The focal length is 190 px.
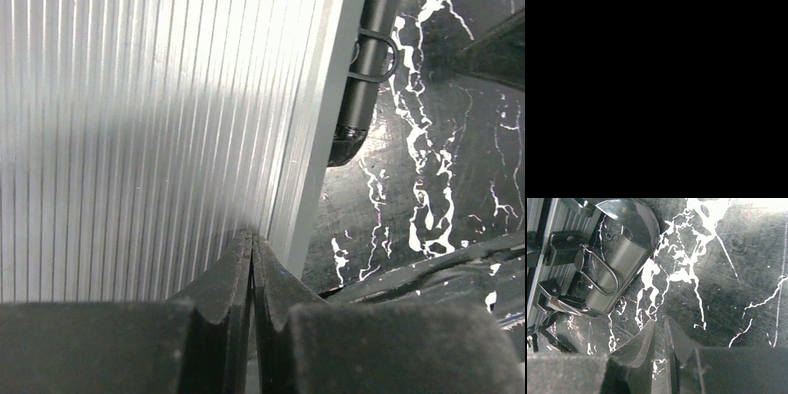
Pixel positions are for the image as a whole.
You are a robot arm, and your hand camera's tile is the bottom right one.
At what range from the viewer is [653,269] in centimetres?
16.1

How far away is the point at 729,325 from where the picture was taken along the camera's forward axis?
0.458 ft

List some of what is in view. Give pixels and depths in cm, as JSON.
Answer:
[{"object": "handle", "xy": [613, 266], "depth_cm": 15.3}, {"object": "latch", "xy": [564, 243], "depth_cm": 14.8}]

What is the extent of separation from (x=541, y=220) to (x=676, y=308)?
118 mm

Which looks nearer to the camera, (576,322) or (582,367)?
(582,367)

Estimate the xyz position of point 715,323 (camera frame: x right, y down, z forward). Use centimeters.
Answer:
(4.6, 2.2, 14.5)

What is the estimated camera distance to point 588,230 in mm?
164

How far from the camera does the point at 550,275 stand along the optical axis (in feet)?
0.585

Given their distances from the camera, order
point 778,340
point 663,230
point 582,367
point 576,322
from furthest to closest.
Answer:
1. point 576,322
2. point 663,230
3. point 778,340
4. point 582,367

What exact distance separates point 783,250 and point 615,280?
11.9cm

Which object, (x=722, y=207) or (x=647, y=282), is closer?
(x=722, y=207)

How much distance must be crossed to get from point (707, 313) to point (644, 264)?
0.066 meters

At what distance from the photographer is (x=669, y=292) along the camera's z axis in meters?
0.160

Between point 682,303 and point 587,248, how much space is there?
0.297 ft

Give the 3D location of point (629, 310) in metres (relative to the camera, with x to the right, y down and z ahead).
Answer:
(-0.029, 0.015, 0.193)

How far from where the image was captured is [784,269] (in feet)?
0.360

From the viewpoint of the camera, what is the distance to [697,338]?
0.158 m

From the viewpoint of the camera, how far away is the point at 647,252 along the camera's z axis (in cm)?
14.4
